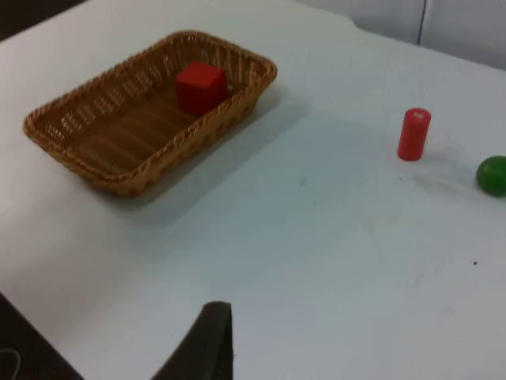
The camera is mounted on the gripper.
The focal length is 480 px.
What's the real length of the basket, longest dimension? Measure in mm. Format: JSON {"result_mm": 294}
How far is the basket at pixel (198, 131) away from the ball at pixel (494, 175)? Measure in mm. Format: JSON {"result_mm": 329}
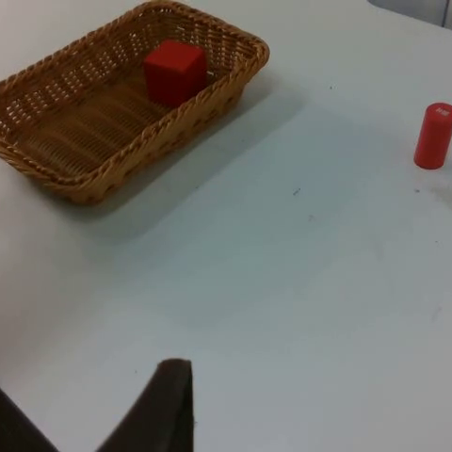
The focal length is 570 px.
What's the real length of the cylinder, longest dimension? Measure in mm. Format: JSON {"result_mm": 64}
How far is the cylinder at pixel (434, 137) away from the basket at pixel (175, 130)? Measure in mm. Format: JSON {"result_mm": 247}
